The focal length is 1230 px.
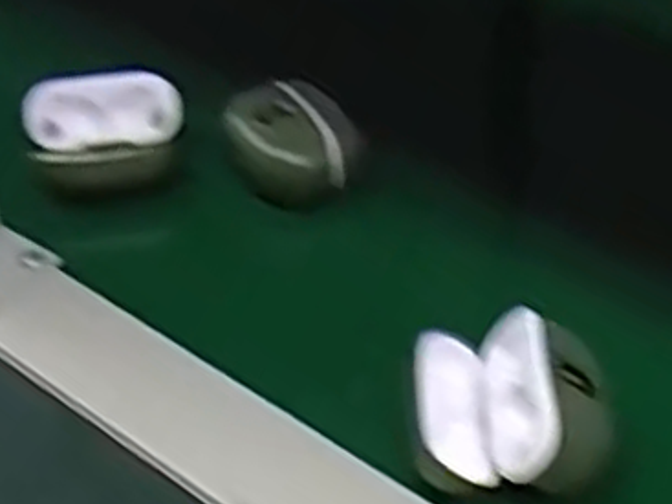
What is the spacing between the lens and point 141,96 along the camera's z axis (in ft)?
1.67

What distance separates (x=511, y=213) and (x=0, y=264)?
0.40m

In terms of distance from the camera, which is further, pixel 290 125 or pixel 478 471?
pixel 290 125

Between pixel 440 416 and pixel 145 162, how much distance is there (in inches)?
7.40

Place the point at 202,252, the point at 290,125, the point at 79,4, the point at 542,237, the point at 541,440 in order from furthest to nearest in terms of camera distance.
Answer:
1. the point at 542,237
2. the point at 79,4
3. the point at 202,252
4. the point at 290,125
5. the point at 541,440

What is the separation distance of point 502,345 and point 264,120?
0.14 meters

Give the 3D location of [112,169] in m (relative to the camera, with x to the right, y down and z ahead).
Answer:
(-0.091, -0.034, 0.499)

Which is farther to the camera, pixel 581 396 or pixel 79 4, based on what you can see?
pixel 79 4

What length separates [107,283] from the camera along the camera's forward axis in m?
0.52

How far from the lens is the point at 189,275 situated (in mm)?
539

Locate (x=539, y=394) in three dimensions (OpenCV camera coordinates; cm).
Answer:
(6.0, 4.2, 36.1)

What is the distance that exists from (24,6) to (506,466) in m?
0.45

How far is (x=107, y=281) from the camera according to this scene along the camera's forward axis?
51.7 cm

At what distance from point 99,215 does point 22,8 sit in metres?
0.24

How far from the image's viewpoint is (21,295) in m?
0.44

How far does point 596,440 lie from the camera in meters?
0.36

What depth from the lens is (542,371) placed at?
1.198ft

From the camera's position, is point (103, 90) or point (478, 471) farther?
point (103, 90)

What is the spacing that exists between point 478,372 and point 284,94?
0.16 meters

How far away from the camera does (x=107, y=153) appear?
0.50 metres

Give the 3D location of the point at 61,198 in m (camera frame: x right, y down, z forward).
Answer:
(-0.113, -0.022, 0.501)

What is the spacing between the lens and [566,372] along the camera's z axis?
37.6 cm

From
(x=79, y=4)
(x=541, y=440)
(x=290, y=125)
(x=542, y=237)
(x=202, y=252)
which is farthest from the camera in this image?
(x=542, y=237)
